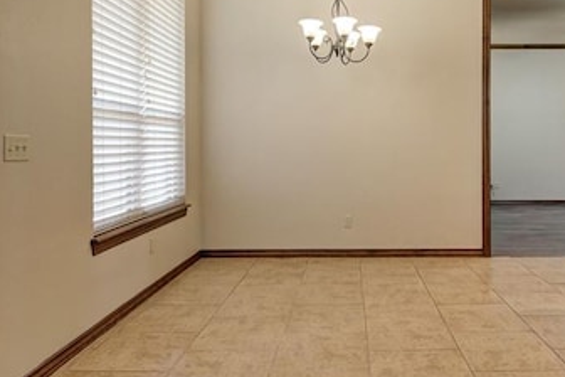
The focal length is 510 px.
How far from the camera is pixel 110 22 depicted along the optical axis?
3284mm

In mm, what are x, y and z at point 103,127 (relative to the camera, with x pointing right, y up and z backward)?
(-1083, 391, -3297)

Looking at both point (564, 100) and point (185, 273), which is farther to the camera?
point (564, 100)

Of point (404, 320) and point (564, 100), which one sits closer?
point (404, 320)

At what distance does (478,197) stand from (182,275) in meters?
2.88

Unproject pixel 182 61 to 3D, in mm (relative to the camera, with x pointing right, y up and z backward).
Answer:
(-875, 1150, -4650)

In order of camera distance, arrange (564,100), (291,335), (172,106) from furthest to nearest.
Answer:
(564,100) > (172,106) > (291,335)

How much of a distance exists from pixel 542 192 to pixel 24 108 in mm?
8694

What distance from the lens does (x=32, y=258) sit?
258 cm

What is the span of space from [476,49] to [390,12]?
0.93 m

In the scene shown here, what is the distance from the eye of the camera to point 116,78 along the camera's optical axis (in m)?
3.43

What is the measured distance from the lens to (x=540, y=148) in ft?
28.8

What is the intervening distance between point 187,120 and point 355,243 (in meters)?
2.01

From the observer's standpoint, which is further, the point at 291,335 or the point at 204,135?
the point at 204,135

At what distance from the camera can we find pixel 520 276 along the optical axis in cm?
422

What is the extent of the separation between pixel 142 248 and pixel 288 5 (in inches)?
107

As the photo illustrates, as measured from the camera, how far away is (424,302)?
3658 millimetres

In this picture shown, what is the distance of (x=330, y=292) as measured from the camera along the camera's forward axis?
400 cm

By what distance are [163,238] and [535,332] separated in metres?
2.82

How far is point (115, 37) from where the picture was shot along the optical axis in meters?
3.36

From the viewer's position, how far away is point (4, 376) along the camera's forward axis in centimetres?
245

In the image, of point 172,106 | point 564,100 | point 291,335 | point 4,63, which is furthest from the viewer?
point 564,100

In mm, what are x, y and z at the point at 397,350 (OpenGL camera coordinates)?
(643, -882, -2827)
